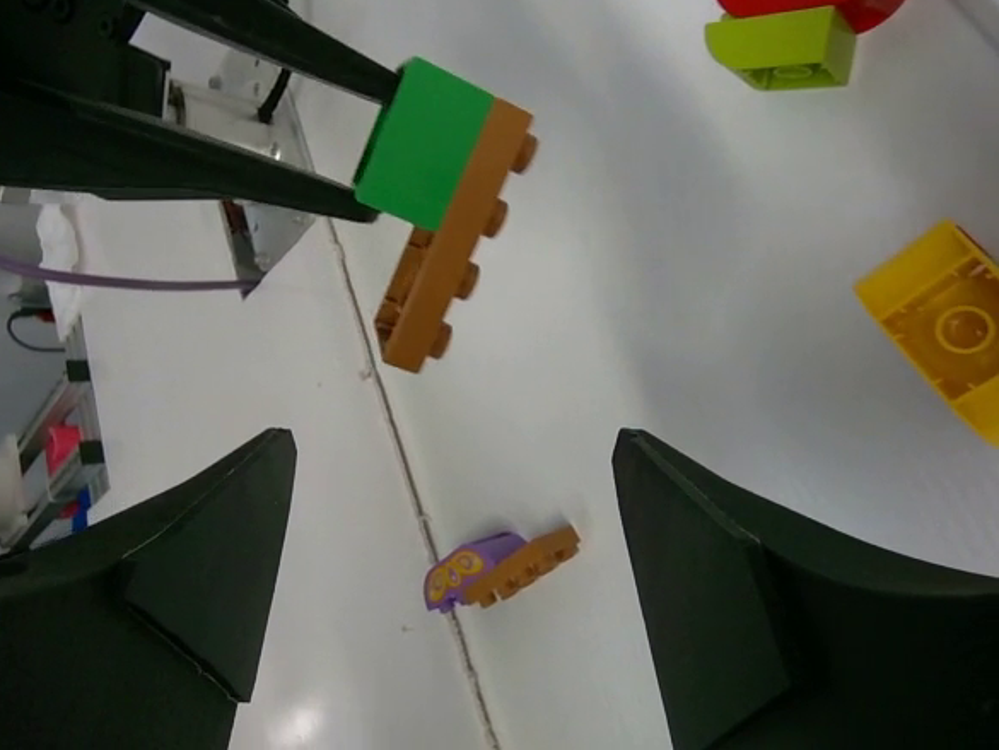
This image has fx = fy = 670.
Suppose the right side of the image were blacked out. Would the green lego located at <784, 50> be hidden? Answer: Yes
Which way would a fan aimed from the green lego located at <784, 50> at the small green studded plastic brick located at <424, 135> push the air, left or right as seen by the camera? Answer: Left
